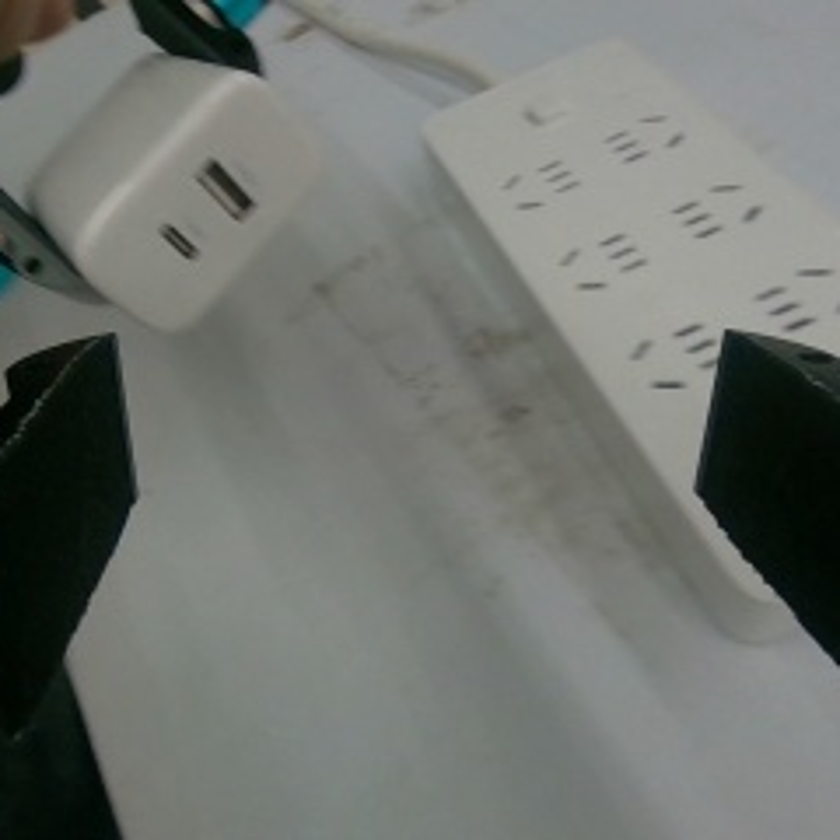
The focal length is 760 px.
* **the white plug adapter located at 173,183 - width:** 46 millimeters.
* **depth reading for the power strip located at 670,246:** 230 millimeters.
